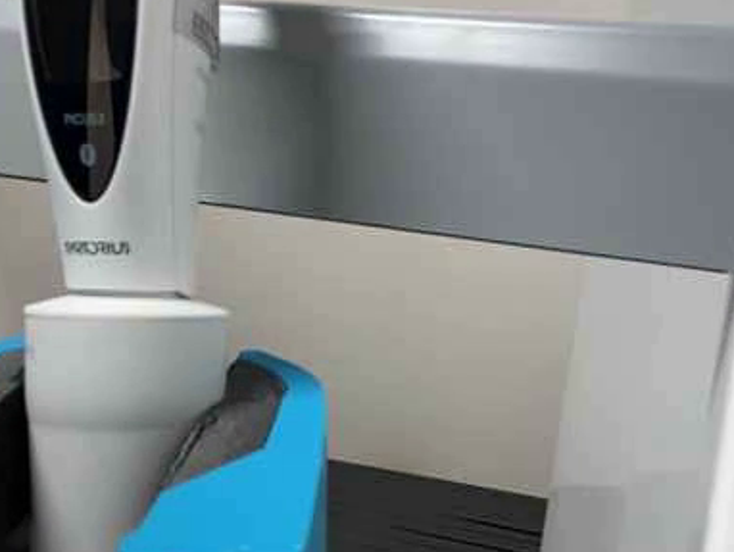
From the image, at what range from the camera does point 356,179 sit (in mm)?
197

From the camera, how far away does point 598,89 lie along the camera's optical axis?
0.591 ft

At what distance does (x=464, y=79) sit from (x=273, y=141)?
4.8cm

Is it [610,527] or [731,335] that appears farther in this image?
[610,527]

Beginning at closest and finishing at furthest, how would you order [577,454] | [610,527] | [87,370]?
1. [87,370]
2. [610,527]
3. [577,454]

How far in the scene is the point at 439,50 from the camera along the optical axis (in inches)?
7.57

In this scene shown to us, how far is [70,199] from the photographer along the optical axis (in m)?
0.114

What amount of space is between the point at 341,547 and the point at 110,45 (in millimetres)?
584

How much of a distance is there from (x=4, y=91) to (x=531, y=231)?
0.474 feet

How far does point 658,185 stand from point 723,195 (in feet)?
0.043

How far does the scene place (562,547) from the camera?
18.14 inches

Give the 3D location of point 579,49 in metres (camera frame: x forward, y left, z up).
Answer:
(0.183, -0.046, 0.050)

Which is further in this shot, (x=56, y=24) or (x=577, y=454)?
(x=577, y=454)

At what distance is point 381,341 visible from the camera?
93.3cm

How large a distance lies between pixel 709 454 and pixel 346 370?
0.792m

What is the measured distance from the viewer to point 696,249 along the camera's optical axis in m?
0.172

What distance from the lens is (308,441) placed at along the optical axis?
0.102 meters

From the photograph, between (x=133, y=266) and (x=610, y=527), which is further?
(x=610, y=527)

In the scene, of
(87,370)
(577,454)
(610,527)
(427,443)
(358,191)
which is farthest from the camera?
(427,443)

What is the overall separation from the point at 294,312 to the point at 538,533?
406 mm

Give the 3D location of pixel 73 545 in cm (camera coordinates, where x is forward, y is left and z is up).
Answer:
(11.2, 3.8, -3.5)

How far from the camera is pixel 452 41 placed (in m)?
0.192

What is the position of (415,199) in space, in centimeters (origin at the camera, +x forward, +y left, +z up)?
(19.2, -1.1, 1.8)
